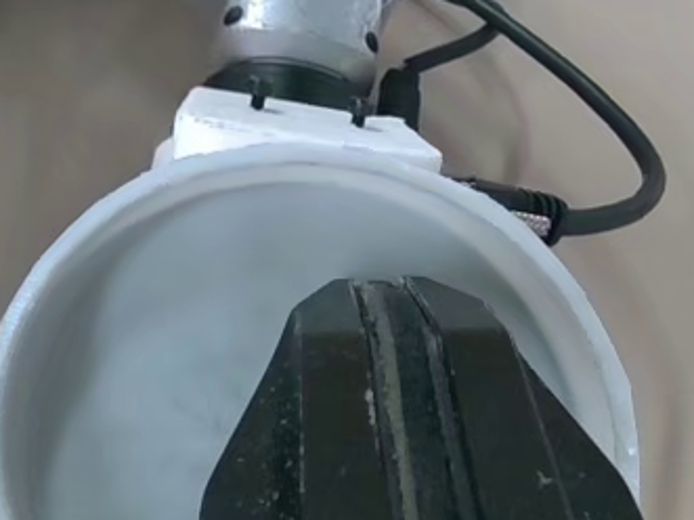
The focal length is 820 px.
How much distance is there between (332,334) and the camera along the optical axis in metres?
0.081

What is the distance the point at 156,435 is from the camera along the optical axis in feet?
0.311

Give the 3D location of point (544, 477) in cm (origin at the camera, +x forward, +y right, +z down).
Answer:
(6.3, 1.5, 1.6)

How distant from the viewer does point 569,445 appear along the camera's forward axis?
69 mm

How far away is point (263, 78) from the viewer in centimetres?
20.3

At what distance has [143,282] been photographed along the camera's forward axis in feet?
0.305

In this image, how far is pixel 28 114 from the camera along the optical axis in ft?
0.829

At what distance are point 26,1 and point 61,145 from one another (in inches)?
2.19

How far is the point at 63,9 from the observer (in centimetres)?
26.7

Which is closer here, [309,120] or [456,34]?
[309,120]

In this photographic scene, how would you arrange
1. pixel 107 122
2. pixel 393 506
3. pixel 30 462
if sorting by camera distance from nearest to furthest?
pixel 393 506, pixel 30 462, pixel 107 122

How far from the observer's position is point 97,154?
0.253 meters

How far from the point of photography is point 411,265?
0.326 feet

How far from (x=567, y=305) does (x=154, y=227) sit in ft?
0.156

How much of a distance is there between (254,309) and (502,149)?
19.8cm

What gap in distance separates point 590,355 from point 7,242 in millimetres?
194

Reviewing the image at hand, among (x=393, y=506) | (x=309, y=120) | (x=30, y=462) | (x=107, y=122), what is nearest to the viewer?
(x=393, y=506)

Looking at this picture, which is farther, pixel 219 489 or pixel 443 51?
pixel 443 51

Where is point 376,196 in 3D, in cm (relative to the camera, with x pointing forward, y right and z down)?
(9.5, 0.3, -0.7)

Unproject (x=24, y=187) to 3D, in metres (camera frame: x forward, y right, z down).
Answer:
(0.245, -0.099, -0.022)

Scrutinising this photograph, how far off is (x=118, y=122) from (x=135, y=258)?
0.179 m
